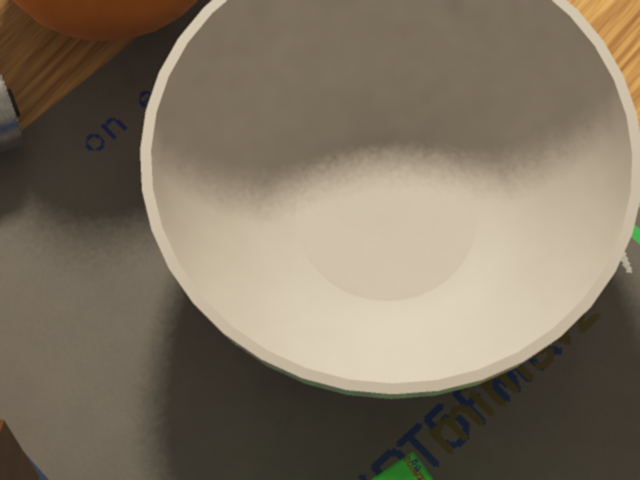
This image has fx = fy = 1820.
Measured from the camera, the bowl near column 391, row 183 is 0.56 m away.
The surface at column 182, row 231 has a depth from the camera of 0.52 m.
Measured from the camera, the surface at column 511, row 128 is 0.55 m away.
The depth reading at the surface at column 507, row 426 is 0.53 m.
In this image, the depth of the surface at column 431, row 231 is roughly 0.55 m.
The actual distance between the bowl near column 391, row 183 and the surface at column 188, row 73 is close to 0.07 m.
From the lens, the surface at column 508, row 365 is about 0.49 m away.
